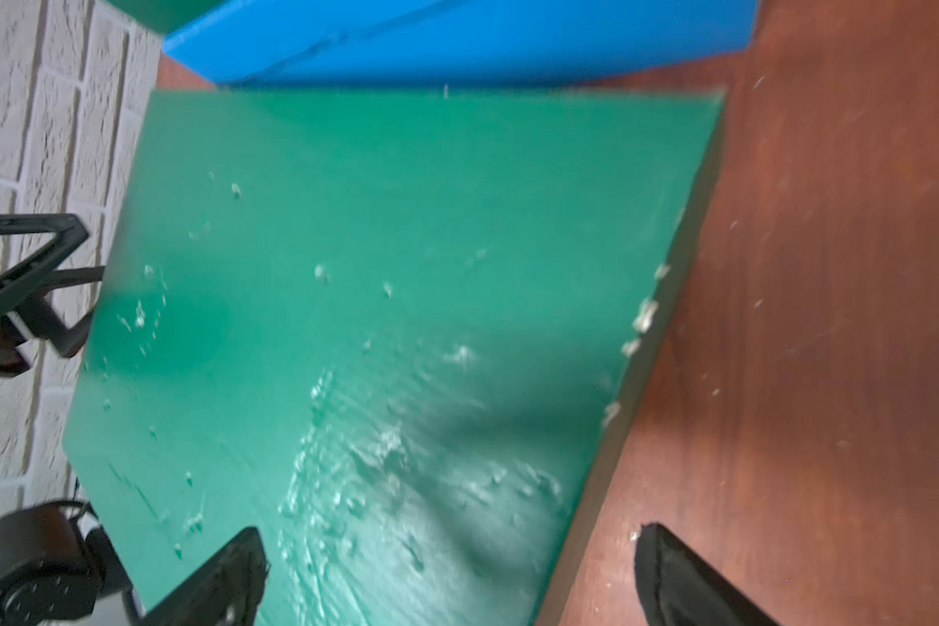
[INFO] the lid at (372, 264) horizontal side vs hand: left
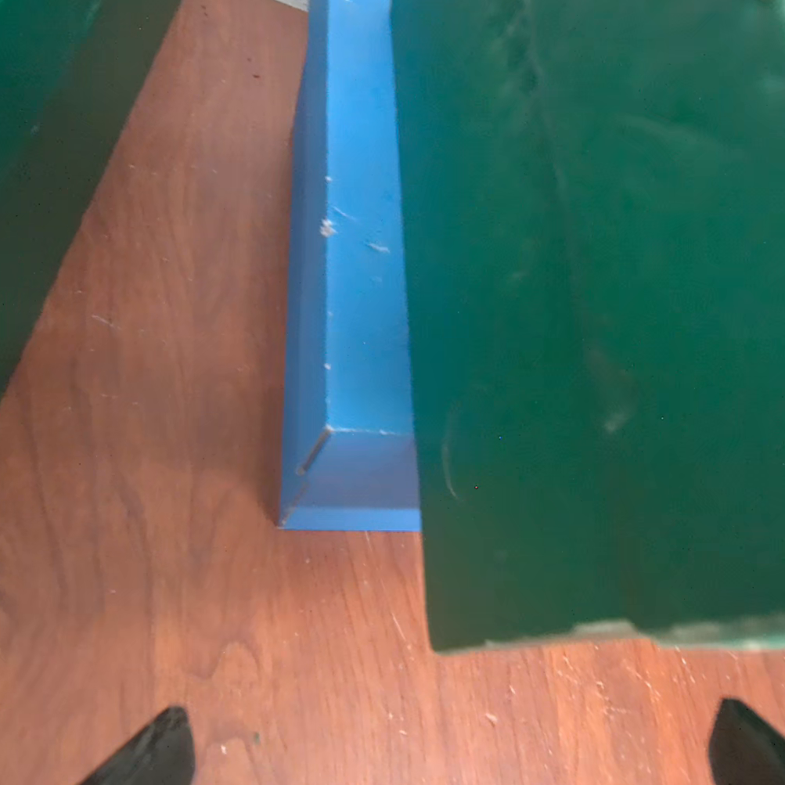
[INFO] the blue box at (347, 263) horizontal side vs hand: left
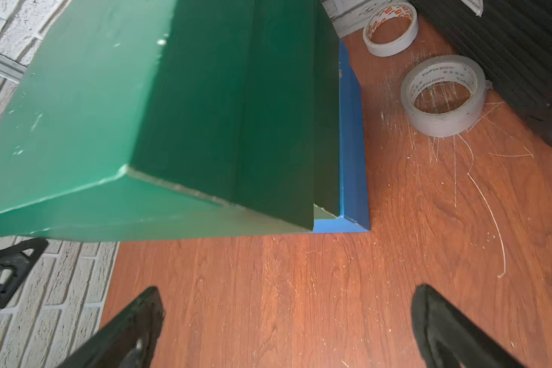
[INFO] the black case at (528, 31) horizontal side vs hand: right
